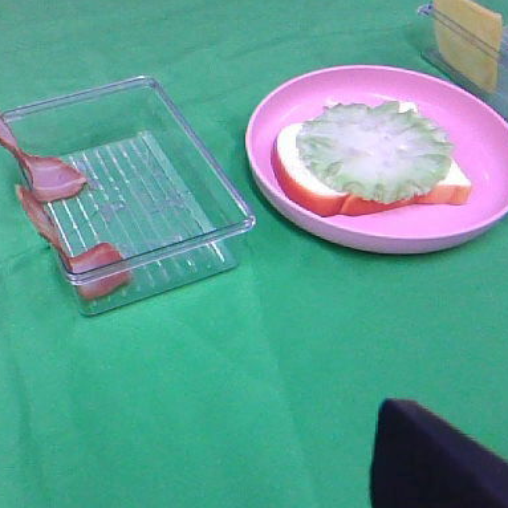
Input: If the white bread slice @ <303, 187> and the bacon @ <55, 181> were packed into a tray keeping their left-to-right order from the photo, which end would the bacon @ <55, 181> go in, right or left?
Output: left
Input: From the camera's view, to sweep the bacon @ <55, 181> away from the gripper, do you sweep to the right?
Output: no
